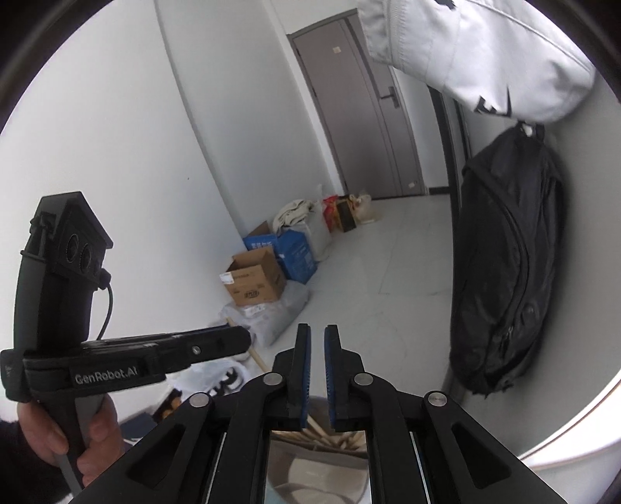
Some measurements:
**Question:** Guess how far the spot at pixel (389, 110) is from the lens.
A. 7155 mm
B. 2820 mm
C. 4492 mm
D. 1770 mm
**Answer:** D

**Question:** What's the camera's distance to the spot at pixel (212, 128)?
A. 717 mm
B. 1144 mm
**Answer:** B

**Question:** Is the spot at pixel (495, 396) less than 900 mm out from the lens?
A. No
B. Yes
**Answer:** B

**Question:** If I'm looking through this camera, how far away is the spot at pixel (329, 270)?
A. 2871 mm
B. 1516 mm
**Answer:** B

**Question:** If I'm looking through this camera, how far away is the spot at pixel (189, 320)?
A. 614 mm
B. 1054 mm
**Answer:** B

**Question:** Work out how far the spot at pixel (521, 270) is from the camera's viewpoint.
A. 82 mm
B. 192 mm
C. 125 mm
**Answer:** B

